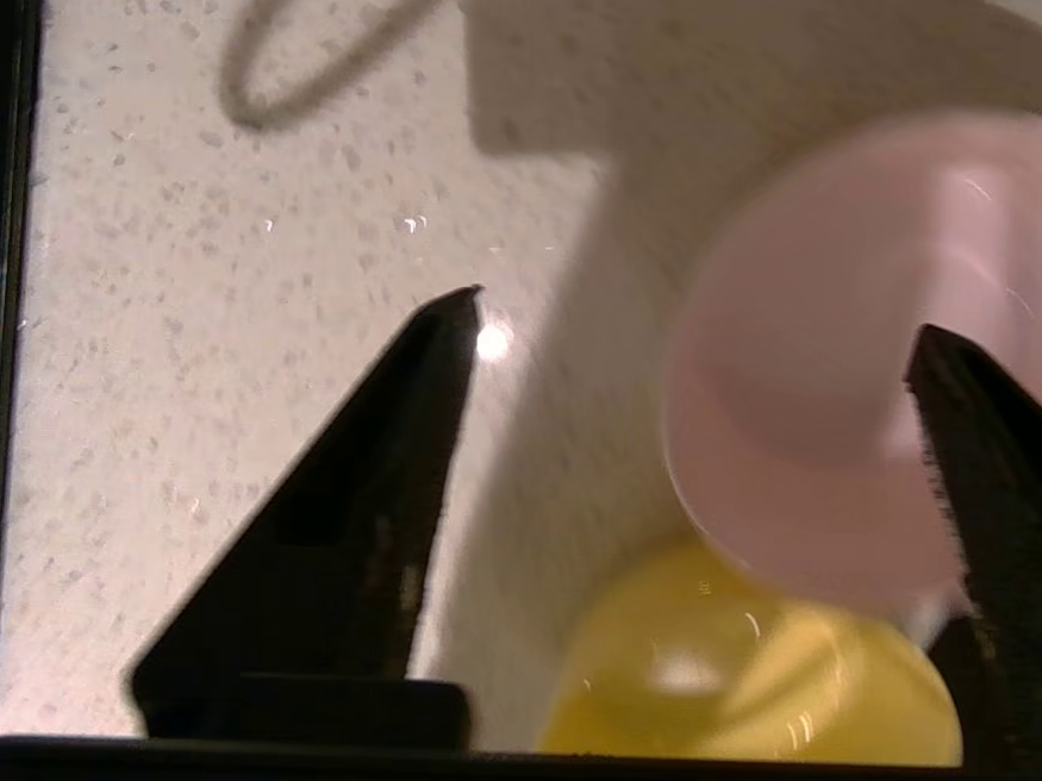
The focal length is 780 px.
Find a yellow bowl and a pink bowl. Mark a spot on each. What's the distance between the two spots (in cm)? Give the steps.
Yellow bowl: at (741, 674), depth ≈ 25.8 cm
Pink bowl: at (930, 280), depth ≈ 21.6 cm
Difference across the image ≈ 13.6 cm
Depth difference = 25.8 − 21.6 = 4.2 cm
Total distance = √(difference across the image² + depth difference²) = √(13.6² + 4.2²) = 14.2 cm
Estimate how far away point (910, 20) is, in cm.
19.0
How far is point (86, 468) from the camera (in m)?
0.219
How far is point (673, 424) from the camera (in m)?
0.214
